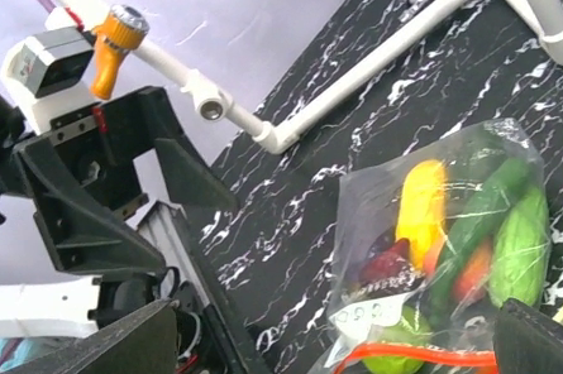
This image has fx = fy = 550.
**For a loop over y counting up from 0 in top-left-origin pixel coordinates, which is reached first, the red-orange tomato at (470, 283) or the green round fruit at (391, 368)?**
the red-orange tomato

**Suppose the bag at (440, 235) gets nudged to the left in the picture; would it end up more centred?**
yes

**Moving your eyes downward from the top of the picture, which do you hit first: the green round fruit at (391, 368) or the red-orange tomato at (470, 283)?**
the red-orange tomato

